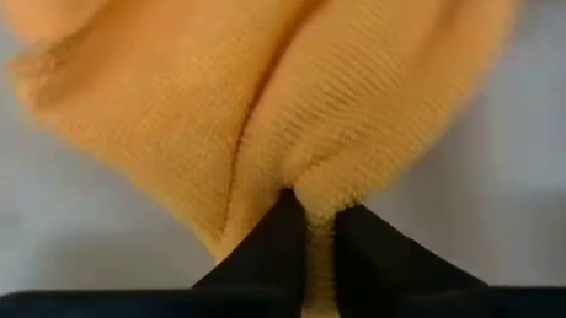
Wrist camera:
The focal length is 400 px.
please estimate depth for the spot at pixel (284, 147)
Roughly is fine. about 0.09 m
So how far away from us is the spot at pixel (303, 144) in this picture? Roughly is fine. about 0.09 m
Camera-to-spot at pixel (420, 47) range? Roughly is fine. about 0.09 m
